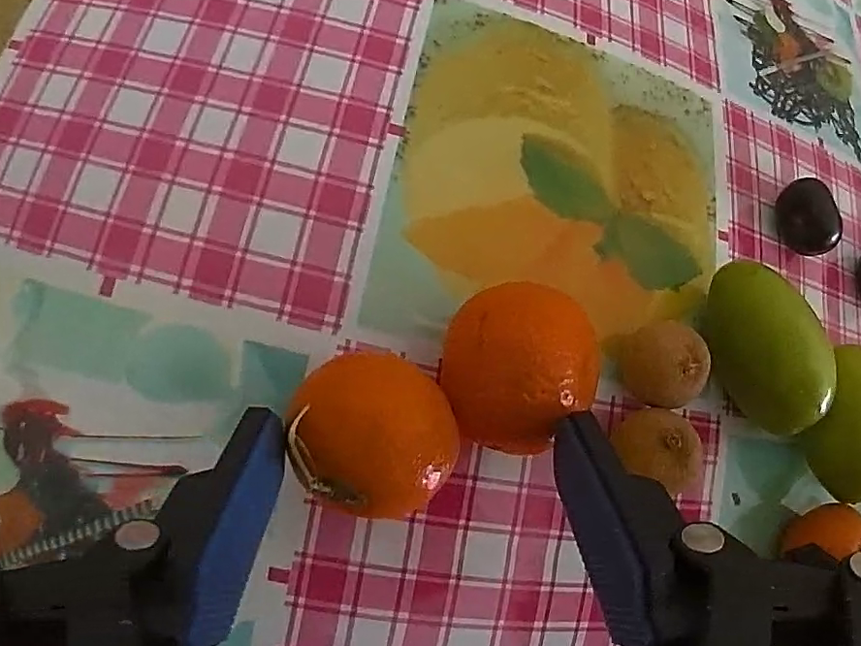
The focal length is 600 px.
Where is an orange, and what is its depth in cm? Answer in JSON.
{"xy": [524, 357], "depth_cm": 11.9}
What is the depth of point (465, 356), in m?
0.122
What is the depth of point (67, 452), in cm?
12.2
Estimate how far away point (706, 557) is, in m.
0.066
